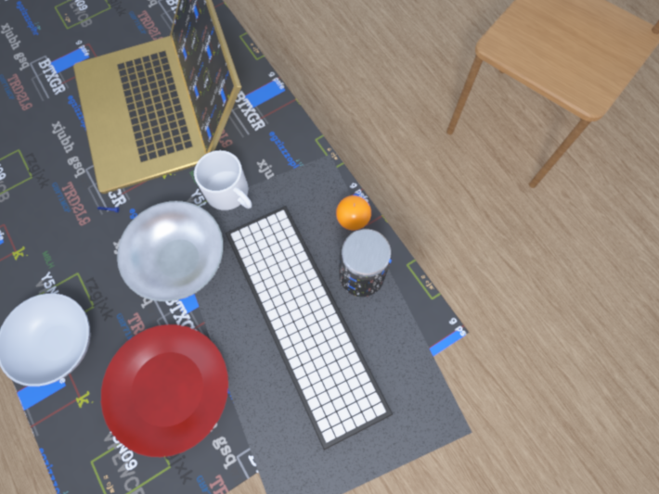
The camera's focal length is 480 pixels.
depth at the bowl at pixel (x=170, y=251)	0.924 meters
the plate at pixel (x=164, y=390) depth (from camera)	0.834 meters
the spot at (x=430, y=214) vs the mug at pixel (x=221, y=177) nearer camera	the mug at pixel (x=221, y=177)
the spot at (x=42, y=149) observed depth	1.011 meters
